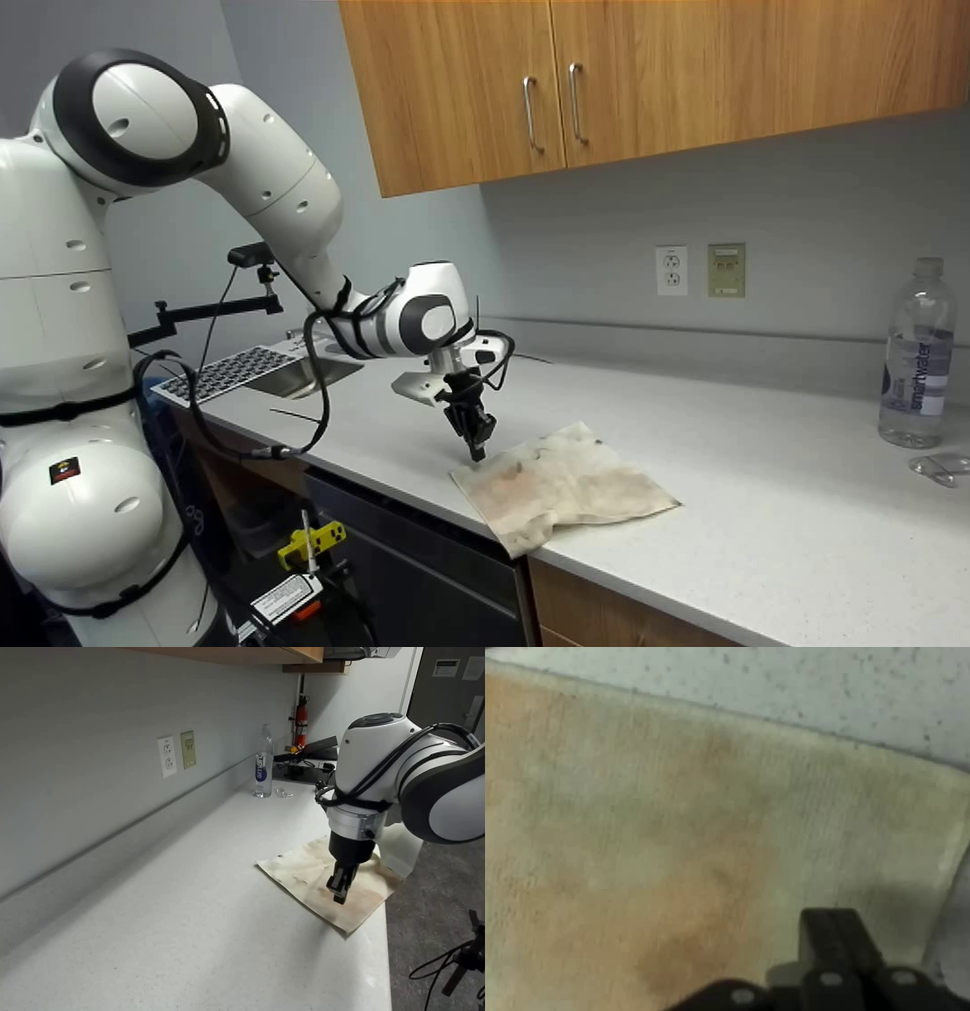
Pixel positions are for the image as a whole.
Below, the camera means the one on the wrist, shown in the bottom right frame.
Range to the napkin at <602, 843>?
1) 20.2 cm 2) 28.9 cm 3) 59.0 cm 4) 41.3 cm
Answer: 1
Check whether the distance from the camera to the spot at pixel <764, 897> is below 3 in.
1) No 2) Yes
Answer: 1
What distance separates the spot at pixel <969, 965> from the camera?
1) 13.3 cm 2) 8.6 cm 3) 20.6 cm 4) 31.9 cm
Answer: 3
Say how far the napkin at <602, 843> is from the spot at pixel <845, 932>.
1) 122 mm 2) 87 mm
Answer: 2
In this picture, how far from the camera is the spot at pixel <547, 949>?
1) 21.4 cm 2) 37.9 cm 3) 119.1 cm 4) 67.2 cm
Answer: 1
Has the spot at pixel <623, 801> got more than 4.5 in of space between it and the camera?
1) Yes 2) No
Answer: 1
